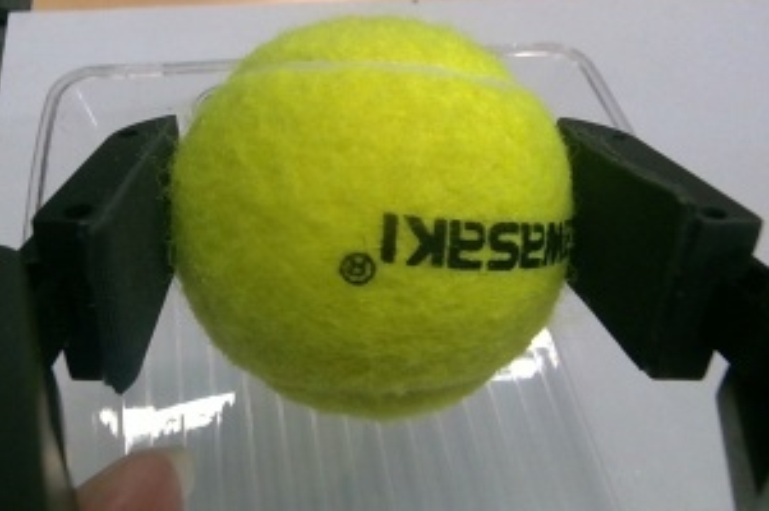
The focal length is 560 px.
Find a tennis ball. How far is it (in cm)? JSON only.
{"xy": [371, 210], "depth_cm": 7.9}
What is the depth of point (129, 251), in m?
0.082
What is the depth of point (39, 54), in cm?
25.0
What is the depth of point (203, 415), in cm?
17.6
